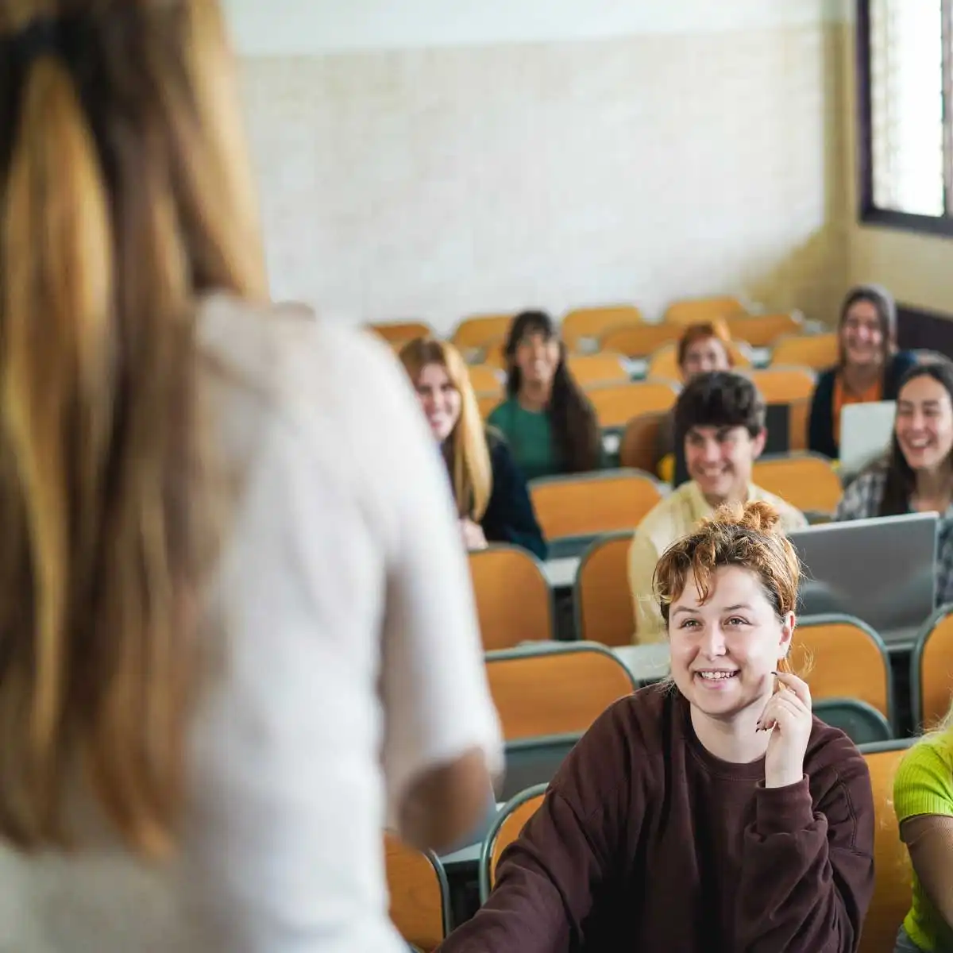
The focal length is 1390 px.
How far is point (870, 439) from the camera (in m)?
4.484
